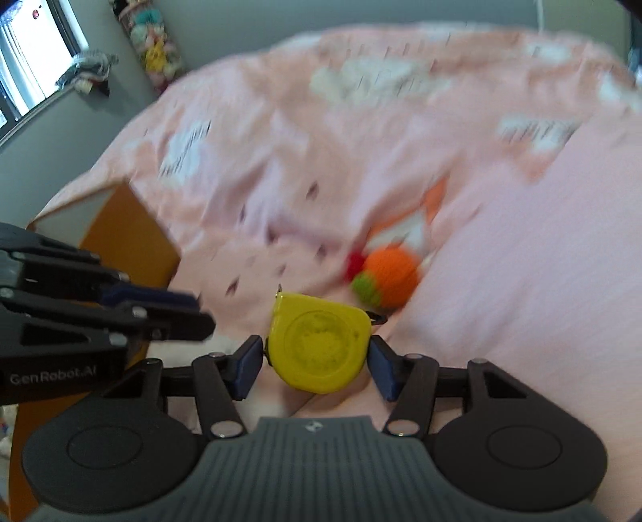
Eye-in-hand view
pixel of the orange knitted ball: (391, 277)
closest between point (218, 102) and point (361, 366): point (361, 366)
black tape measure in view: no
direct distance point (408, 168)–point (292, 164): 4.5in
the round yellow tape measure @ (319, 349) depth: 5.1in
